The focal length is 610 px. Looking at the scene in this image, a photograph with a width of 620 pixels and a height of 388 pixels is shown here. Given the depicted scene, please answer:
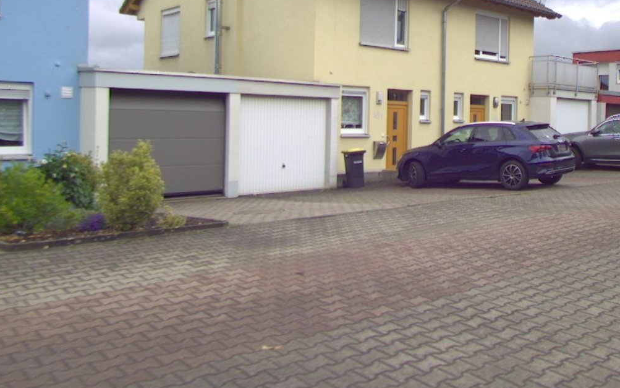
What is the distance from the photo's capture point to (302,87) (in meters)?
14.2

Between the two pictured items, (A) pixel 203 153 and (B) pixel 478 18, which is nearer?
(A) pixel 203 153

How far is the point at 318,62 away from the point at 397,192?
4586mm

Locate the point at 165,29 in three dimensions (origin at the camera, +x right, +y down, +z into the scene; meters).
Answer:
(-5.10, -5.65, 21.98)

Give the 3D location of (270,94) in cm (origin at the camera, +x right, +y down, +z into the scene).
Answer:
(-88, -216, 1389)

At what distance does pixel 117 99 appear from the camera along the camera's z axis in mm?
11980

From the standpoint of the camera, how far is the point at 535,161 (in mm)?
11994

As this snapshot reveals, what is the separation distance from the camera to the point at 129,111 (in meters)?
12.1

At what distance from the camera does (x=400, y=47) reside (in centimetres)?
1715

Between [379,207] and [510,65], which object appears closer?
[379,207]

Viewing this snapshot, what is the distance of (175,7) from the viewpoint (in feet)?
69.9

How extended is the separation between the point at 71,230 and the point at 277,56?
994 centimetres

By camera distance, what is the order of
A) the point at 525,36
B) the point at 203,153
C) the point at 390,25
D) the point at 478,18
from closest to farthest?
the point at 203,153 → the point at 390,25 → the point at 478,18 → the point at 525,36

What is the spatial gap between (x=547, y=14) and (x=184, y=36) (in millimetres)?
12866

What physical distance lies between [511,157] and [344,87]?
17.3 ft

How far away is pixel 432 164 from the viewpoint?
1392 centimetres

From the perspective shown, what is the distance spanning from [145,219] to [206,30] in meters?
12.4

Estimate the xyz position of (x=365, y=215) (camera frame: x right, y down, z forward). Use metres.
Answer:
(0.76, 0.28, 8.35)

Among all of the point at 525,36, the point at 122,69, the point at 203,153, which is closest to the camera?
the point at 122,69

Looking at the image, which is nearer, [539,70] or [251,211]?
[251,211]

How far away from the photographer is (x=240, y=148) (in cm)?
1361

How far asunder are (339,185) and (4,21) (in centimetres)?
785

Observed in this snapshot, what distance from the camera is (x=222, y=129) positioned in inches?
523
